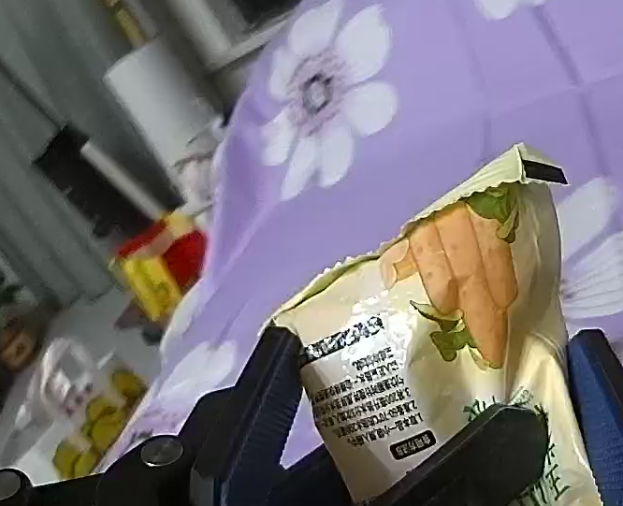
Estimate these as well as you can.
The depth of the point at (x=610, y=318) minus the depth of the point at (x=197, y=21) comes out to -1.07 m.
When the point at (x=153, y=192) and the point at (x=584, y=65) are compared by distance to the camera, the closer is the point at (x=584, y=65).
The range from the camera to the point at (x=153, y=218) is 1.50 m.
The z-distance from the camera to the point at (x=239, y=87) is 1.45 m.
